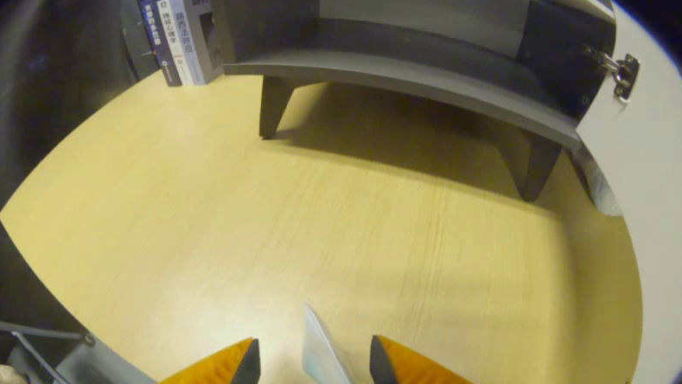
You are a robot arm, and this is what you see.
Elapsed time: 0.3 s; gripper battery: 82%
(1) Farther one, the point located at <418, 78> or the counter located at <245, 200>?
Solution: the counter
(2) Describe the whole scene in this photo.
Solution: A light wood-coloured tabletop fills most of the view, with a dark raised shelf on legs standing at the back and a few books upright at the upper left. A white panel with a metal fitting is on the right. Two orange-and-black gripper fingers reach in from the bottom edge, with a thin pale object between them.
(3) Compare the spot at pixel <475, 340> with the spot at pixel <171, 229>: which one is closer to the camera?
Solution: the spot at pixel <475, 340>
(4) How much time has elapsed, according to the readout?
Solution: 0.3 s
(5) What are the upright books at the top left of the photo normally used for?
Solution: They are normally used for reading.
